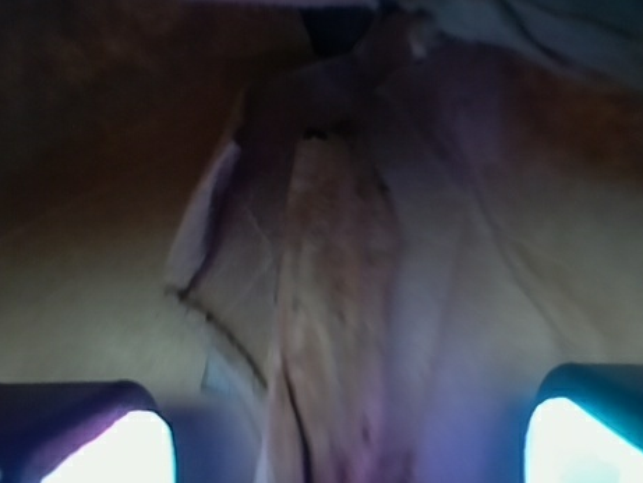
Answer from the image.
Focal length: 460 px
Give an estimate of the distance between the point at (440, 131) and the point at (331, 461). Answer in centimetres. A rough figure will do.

6 centimetres

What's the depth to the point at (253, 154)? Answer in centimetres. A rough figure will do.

8 centimetres

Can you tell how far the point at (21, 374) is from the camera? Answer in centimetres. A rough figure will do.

8 centimetres

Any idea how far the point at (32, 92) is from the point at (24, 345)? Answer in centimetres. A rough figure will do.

5 centimetres

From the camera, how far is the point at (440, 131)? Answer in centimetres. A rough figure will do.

8 centimetres

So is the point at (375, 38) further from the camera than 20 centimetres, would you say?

no

